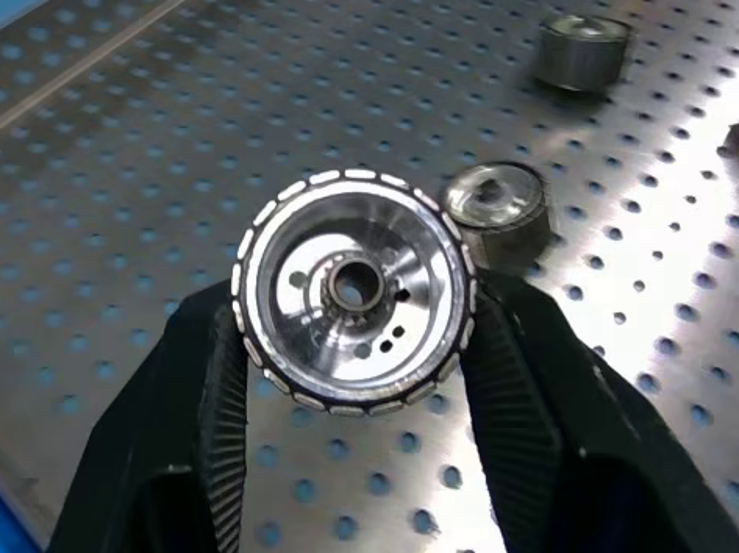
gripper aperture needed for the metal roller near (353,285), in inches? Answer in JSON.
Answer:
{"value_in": 1.4}
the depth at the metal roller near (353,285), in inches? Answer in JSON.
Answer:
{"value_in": 3.9}
